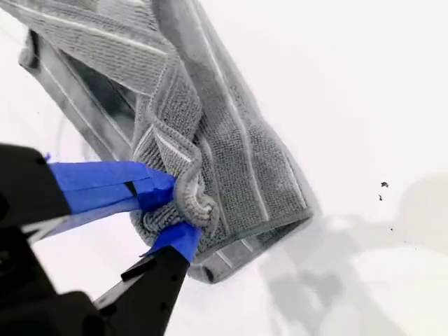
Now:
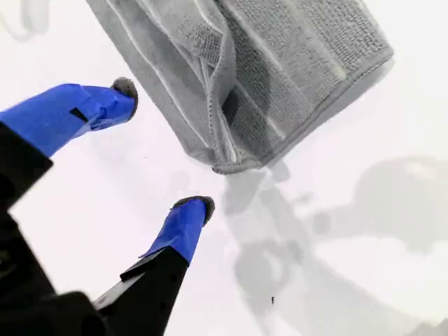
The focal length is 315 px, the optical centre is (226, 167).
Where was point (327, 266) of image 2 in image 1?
out of view
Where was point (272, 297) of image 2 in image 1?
out of view
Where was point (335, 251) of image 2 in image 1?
out of view
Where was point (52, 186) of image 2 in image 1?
[80, 278]
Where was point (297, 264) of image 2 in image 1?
out of view
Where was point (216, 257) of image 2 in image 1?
out of view
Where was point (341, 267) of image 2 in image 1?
out of view
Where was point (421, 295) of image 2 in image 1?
out of view
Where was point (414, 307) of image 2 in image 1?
out of view
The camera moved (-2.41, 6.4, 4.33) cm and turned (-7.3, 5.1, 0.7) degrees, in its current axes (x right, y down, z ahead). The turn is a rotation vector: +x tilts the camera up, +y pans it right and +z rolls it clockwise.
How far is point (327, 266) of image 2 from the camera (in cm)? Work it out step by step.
In image 1: out of view, so can't triangulate
Estimated depth ~ 21.1 cm
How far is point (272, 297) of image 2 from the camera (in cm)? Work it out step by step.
In image 1: out of view, so can't triangulate
Estimated depth ~ 23.8 cm
